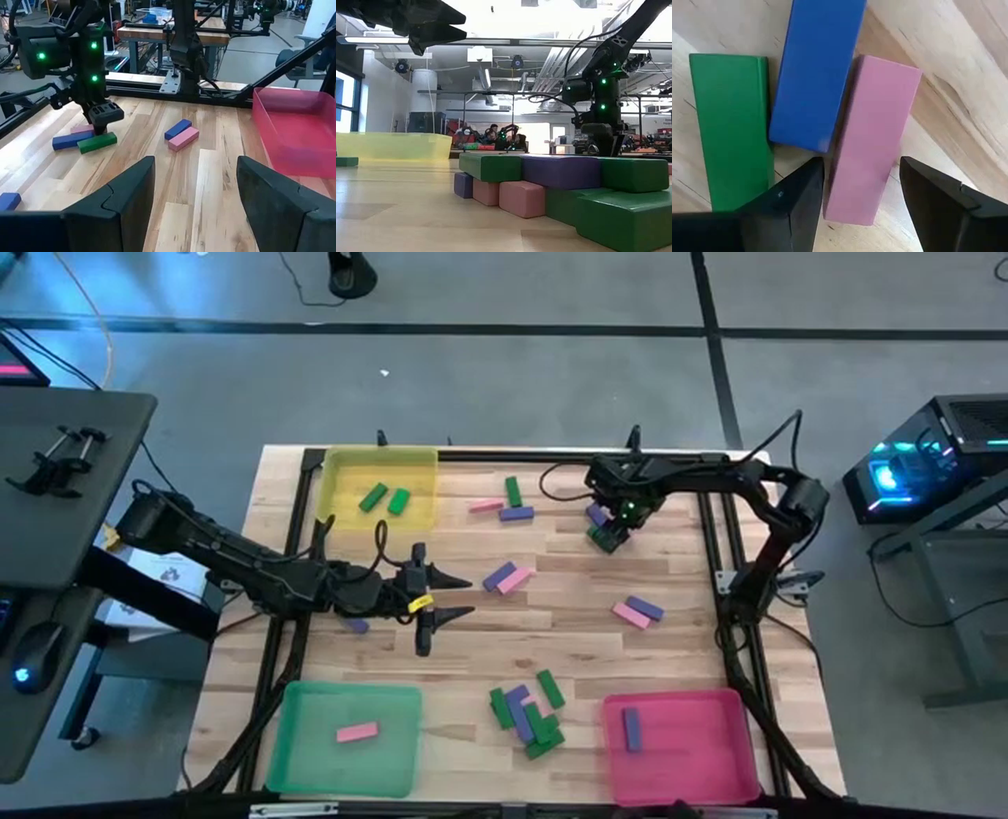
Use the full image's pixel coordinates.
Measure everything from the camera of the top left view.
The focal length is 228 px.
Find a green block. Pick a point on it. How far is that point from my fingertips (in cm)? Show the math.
Where the fingertips would meet: at (199, 167), depth ≈ 11.0 cm
Green block: at (98, 142), depth ≈ 44.7 cm
Forward = object depth - fingertip depth = 44.7 - 11.0 = 33.7 cm
Right of the fingertips ≈ -16.7 cm
Down from the fingertips ≈ 1.0 cm
Total distance = √(forward² + right² + down²) = √(33.7² + (-16.7)² + 1.0²) = 37.6 cm
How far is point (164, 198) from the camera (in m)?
0.356
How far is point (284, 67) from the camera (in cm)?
55.4
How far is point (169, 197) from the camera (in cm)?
35.8
